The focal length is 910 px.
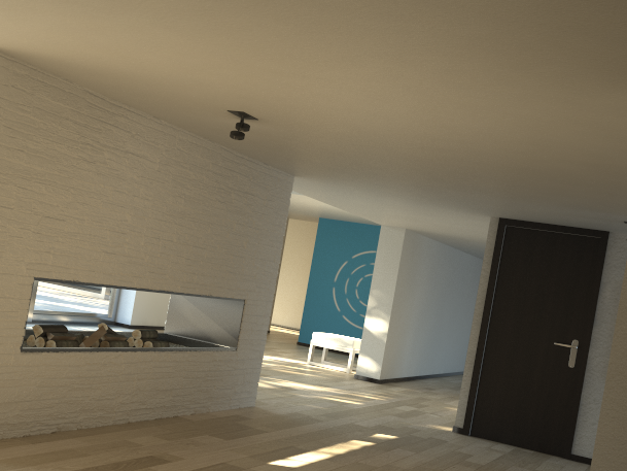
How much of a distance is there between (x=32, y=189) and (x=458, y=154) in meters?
2.34

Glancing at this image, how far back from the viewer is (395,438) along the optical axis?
7260mm

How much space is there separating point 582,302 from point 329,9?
5.71m

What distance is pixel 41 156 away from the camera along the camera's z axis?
4.73 metres

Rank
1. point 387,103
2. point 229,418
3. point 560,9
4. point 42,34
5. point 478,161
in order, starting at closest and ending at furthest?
point 560,9
point 42,34
point 387,103
point 478,161
point 229,418

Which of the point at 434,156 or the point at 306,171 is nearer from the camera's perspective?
the point at 434,156

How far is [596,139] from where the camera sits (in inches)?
165

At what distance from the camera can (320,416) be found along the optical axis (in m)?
7.68

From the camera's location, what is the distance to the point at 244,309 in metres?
7.16

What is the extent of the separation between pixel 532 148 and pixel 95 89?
234cm

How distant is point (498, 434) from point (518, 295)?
1230 mm

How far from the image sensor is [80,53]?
409 cm

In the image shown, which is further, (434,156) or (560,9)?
(434,156)

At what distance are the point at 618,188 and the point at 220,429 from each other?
2.99 meters

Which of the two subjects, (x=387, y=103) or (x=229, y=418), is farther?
(x=229, y=418)

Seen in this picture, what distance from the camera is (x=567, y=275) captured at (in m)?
8.04

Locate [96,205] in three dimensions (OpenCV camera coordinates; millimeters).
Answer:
(-1256, -174, 5211)

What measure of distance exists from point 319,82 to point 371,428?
14.1 feet

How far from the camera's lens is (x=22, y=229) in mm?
4651

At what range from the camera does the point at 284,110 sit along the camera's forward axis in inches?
186

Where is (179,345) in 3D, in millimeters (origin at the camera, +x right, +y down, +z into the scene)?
(-1074, 884, 7247)

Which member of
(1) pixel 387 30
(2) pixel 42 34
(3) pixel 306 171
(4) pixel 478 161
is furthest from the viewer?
(3) pixel 306 171

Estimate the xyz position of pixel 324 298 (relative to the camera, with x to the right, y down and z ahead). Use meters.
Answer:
(0.19, 1.06, 15.41)
